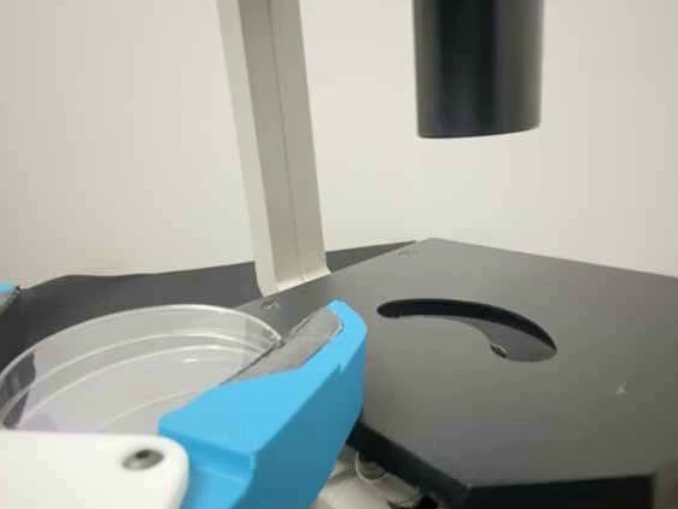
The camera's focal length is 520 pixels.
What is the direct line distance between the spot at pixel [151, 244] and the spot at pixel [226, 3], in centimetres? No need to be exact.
78

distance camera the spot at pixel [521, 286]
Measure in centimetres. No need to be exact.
27

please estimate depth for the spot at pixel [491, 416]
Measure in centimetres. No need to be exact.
16

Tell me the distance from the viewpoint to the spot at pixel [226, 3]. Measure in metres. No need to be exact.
0.28

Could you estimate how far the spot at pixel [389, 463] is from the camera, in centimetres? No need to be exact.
16

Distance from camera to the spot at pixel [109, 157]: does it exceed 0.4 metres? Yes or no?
Yes.

